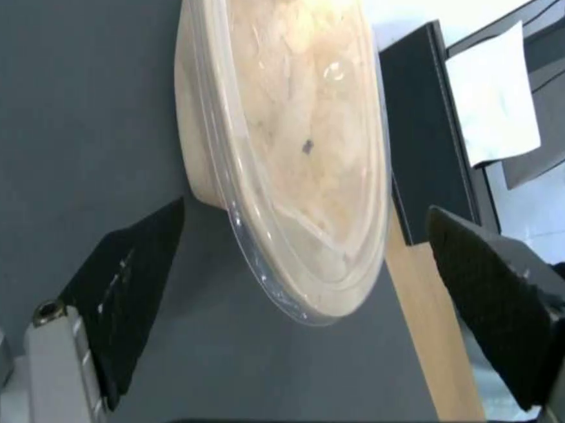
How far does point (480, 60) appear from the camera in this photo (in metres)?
0.386

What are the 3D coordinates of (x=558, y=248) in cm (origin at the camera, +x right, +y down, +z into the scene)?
(185.7, 19.0, 210.2)

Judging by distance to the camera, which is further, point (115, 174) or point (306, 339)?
point (306, 339)

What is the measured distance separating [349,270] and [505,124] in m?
0.385

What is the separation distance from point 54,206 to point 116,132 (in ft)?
0.106

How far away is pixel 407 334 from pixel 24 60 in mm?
365

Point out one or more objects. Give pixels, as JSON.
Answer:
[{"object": "bowl", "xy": [294, 145]}]

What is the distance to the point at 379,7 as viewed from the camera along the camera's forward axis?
490 millimetres

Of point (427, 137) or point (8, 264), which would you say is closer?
point (8, 264)

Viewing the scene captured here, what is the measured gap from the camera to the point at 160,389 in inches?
4.63

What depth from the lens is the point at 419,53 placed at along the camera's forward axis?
1.134ft

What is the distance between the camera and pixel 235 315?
15.5 cm

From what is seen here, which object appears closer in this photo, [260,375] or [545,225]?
[260,375]

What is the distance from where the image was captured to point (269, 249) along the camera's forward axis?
0.097 metres

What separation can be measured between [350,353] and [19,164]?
0.711ft

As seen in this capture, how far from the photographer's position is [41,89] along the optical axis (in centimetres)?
10.4

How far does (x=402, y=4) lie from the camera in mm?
477

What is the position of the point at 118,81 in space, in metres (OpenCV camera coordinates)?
(-0.067, -0.040, 0.128)
